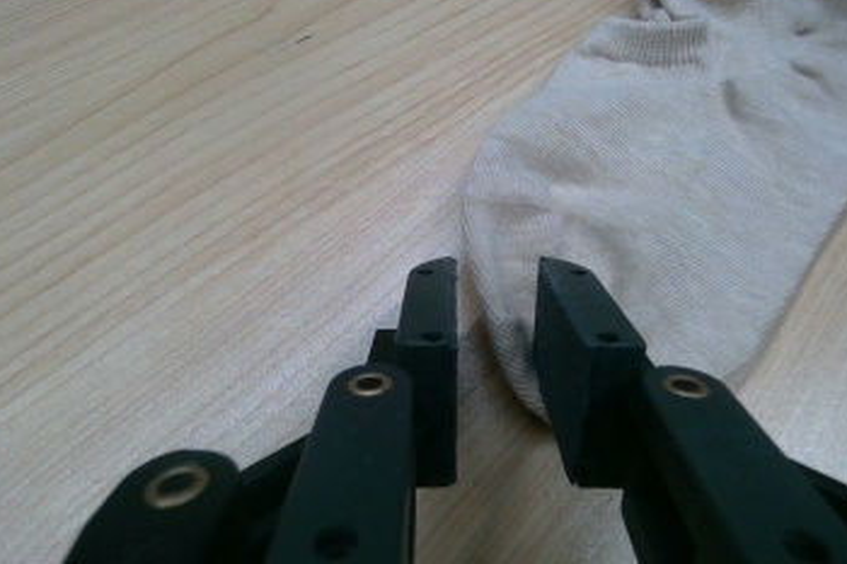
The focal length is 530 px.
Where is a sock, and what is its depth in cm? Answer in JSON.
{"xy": [669, 173], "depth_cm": 12.6}
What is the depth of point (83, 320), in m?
0.116
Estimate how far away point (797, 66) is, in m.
0.156
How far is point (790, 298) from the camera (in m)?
0.122
